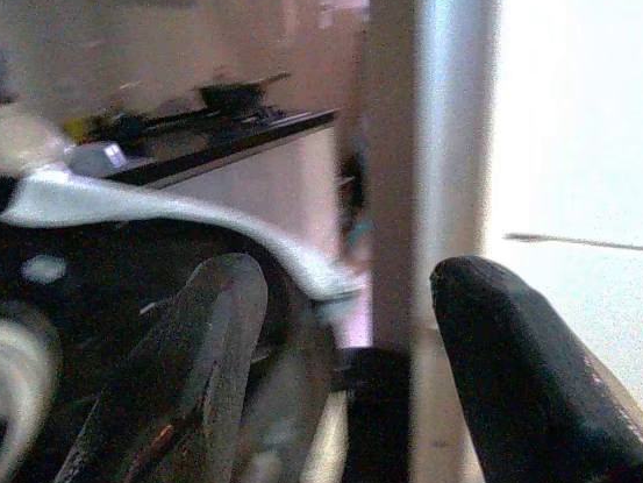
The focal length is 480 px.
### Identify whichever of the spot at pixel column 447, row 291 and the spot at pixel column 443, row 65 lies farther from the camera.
the spot at pixel column 443, row 65

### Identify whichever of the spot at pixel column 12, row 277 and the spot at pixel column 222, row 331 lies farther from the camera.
the spot at pixel column 12, row 277

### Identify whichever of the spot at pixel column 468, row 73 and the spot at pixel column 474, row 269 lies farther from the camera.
the spot at pixel column 468, row 73

